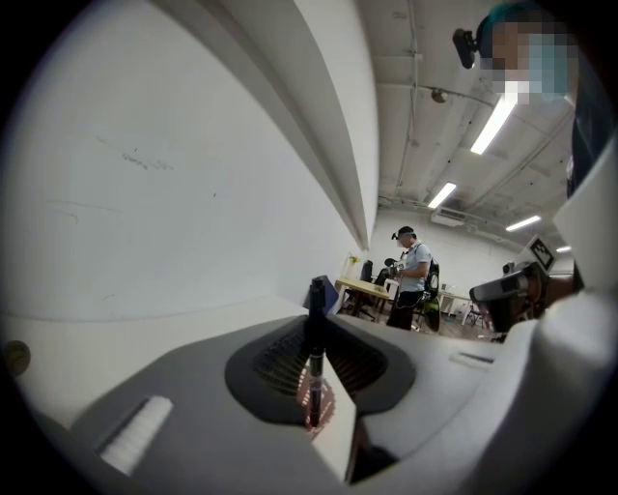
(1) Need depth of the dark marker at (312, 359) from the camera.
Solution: 9.8 cm
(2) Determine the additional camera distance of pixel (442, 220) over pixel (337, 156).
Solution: 248.7 cm
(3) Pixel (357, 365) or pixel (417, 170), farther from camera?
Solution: pixel (417, 170)
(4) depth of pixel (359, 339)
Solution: 7.2 cm
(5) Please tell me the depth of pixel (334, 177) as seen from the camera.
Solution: 86.7 cm
